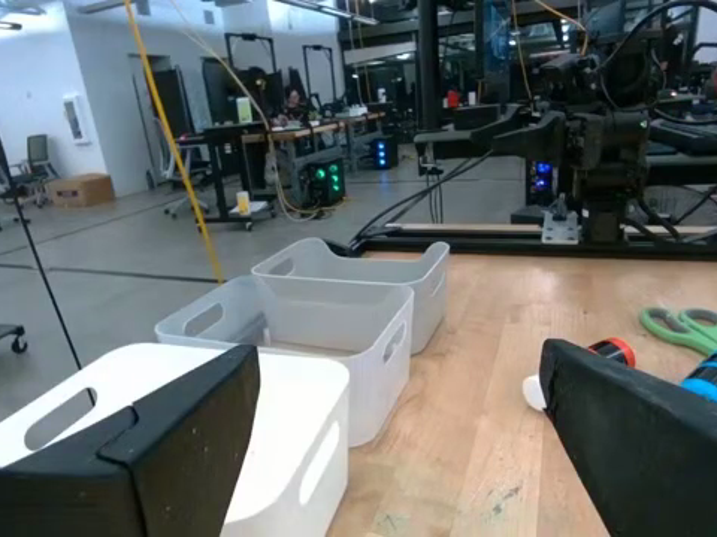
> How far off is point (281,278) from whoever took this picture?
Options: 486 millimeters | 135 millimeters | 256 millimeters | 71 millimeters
486 millimeters
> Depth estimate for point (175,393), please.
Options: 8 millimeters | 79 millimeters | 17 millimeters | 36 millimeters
79 millimeters
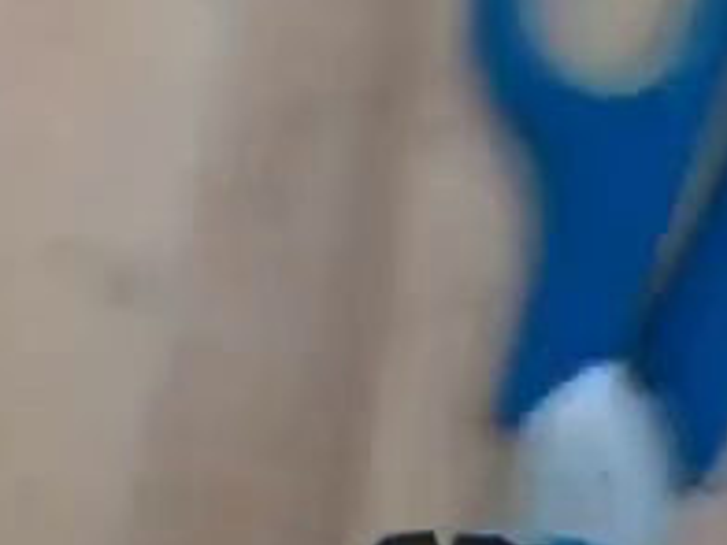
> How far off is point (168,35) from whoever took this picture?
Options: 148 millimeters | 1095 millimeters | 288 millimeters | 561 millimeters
148 millimeters
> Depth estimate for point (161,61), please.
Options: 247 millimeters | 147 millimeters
147 millimeters
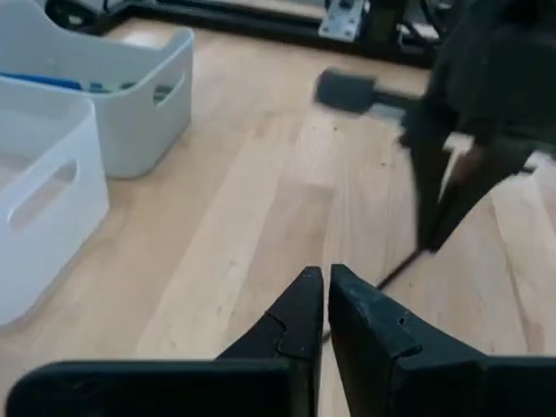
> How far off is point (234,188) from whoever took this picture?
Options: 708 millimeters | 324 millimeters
324 millimeters
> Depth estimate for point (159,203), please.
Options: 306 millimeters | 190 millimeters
306 millimeters
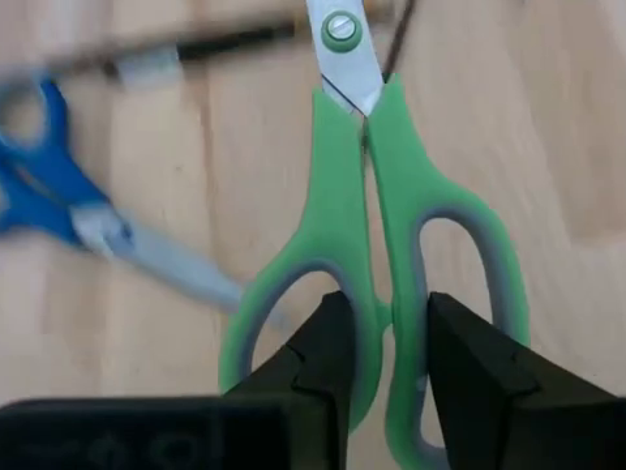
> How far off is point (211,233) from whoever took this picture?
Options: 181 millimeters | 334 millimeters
181 millimeters
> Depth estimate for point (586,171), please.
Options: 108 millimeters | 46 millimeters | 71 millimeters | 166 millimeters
166 millimeters
